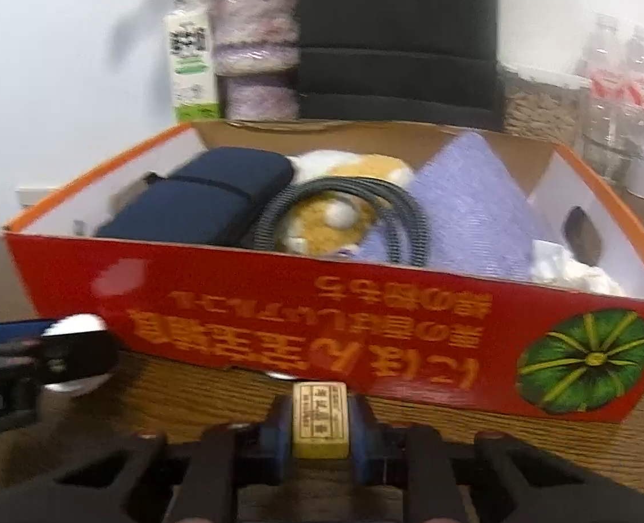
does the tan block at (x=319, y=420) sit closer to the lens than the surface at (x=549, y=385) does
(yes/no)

Yes

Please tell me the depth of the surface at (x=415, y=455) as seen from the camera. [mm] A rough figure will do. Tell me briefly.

The depth of the surface at (x=415, y=455) is 78mm.

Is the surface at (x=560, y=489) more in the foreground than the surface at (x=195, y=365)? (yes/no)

Yes

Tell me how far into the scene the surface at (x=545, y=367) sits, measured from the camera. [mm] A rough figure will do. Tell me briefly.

The surface at (x=545, y=367) is at a depth of 144mm.

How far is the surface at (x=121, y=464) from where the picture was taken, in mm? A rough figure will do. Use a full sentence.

In camera coordinates, the surface at (x=121, y=464) has a depth of 72mm.

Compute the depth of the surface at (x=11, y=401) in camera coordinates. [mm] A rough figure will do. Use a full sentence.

Along the camera's viewing axis, the surface at (x=11, y=401) is 90mm out.

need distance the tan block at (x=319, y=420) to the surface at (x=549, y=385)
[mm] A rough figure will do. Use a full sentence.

The direct distance between the tan block at (x=319, y=420) and the surface at (x=549, y=385) works out to 101mm.

